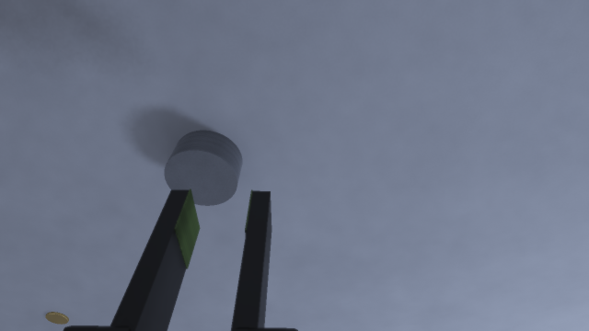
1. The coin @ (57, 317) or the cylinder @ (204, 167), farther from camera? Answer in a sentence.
Given the coin @ (57, 317) and the cylinder @ (204, 167), the farther one from the lens is the coin.
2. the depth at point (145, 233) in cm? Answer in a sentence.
Seen from the camera, point (145, 233) lies at a depth of 25.3 centimetres.
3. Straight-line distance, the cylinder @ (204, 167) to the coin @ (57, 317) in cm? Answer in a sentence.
The distance from the cylinder @ (204, 167) to the coin @ (57, 317) is 27.9 centimetres.
